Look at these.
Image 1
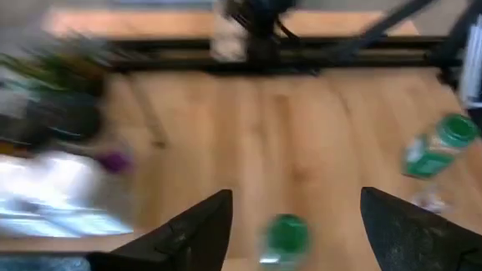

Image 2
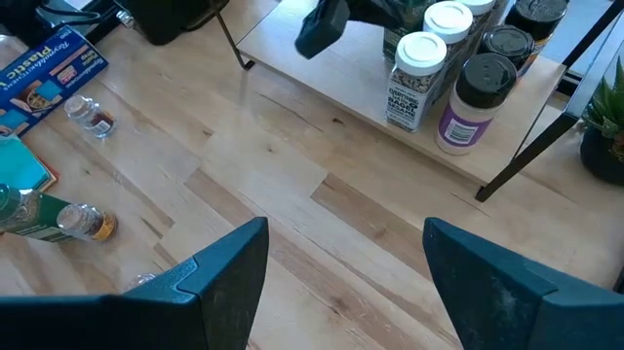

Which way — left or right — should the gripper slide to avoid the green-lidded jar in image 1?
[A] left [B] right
A
